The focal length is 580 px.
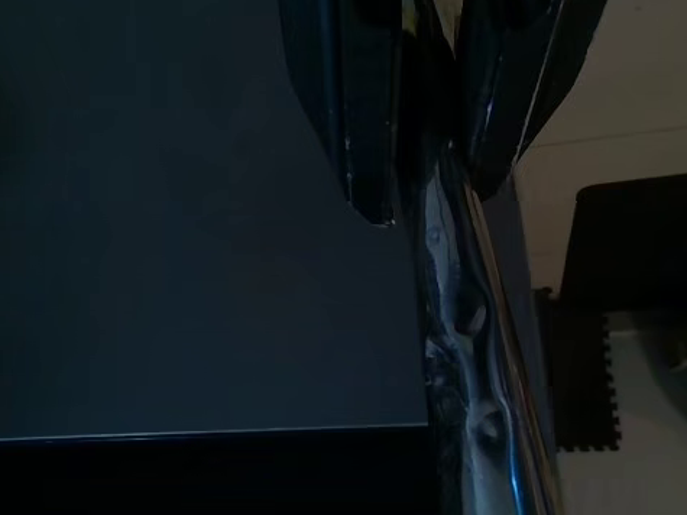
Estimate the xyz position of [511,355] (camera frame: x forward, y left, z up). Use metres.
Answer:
(0.081, -0.024, -0.014)

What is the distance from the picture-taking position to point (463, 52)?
80 millimetres

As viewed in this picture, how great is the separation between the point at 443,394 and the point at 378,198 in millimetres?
31

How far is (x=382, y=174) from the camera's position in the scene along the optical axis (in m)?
0.085

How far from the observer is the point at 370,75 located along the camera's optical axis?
7.1cm

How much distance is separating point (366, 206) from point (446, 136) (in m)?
0.016

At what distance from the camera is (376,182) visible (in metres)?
0.087

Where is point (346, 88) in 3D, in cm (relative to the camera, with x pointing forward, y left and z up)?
(7.2, 0.0, 2.1)

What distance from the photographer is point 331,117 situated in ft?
0.253

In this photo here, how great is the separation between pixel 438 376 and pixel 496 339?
0.033 ft

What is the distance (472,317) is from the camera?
0.266ft

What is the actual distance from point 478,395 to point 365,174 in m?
0.036

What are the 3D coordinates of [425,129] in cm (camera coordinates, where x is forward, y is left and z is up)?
(8.6, -1.2, 1.9)

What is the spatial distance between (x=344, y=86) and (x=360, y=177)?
17 millimetres

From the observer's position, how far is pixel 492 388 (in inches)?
3.14

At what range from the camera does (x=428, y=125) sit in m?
0.086

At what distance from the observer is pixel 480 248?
8.1 cm
